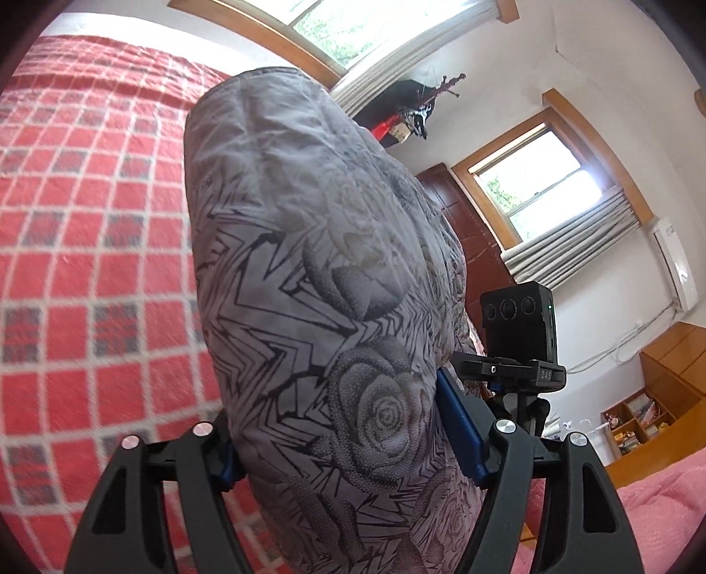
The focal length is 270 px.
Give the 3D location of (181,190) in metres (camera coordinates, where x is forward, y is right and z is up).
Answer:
(0.211, -0.163, 0.094)

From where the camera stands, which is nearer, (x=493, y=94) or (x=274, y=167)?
(x=274, y=167)

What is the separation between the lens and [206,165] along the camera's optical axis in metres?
0.082

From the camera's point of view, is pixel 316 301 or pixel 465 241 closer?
pixel 316 301

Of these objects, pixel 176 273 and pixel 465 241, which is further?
pixel 465 241

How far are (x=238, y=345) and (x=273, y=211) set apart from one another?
1.54 inches

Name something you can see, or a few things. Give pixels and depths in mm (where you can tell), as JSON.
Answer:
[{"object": "brown door", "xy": [465, 230], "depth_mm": 2317}, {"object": "large grey garment", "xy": [318, 284], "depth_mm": 73}, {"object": "red checked bedspread", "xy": [87, 248]}]

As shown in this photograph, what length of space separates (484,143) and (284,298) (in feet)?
9.748

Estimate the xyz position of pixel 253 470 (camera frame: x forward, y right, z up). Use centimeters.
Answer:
(6.4, -3.0, -5.4)

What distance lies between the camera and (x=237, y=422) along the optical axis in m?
0.066

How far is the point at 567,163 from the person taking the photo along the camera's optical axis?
6.160 feet

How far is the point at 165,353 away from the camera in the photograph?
13.2 centimetres

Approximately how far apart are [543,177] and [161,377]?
9.795ft

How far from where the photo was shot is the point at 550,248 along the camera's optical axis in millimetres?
1849

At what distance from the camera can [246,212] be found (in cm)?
7.5

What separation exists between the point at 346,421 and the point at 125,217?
0.214 m

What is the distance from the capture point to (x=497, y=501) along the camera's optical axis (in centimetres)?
4.4

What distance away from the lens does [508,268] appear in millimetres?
2087
